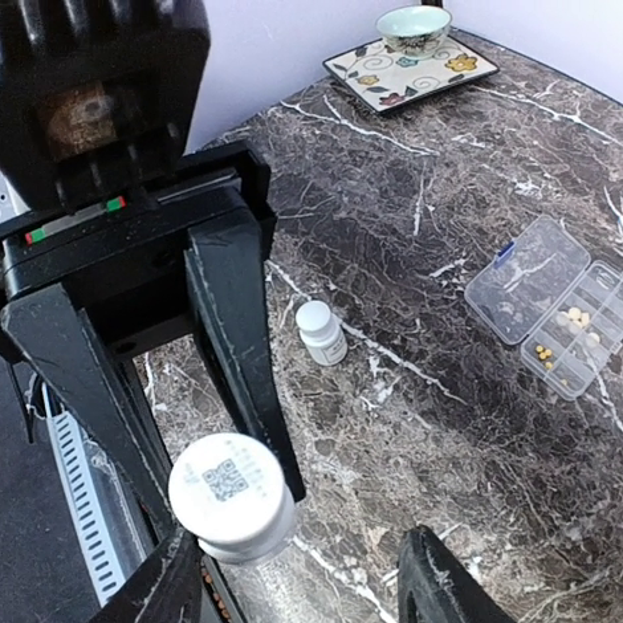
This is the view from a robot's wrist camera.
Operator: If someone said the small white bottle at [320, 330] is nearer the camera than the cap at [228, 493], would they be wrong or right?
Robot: wrong
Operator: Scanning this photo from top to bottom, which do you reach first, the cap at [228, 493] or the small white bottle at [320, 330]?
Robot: the small white bottle
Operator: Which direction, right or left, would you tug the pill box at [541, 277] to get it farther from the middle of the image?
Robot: right
